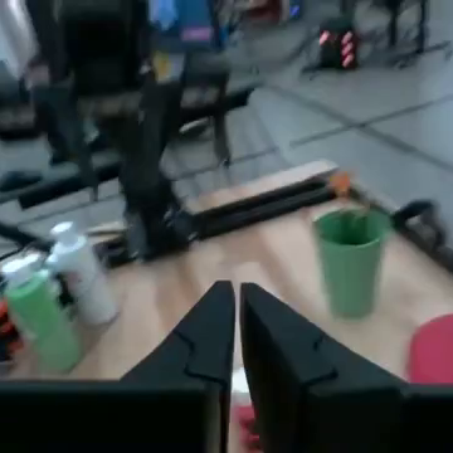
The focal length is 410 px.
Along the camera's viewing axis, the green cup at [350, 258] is 47 cm out.
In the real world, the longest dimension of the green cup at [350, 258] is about 15 cm.
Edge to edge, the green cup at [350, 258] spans 7 cm.
